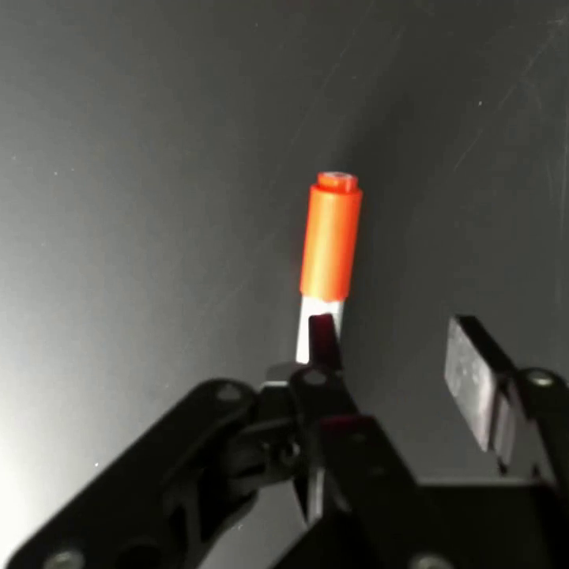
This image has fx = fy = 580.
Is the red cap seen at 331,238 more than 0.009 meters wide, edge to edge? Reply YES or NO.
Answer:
YES.
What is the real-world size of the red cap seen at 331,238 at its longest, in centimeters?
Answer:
5.1 centimeters.
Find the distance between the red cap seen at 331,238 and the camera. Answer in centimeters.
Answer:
22.3 centimeters.
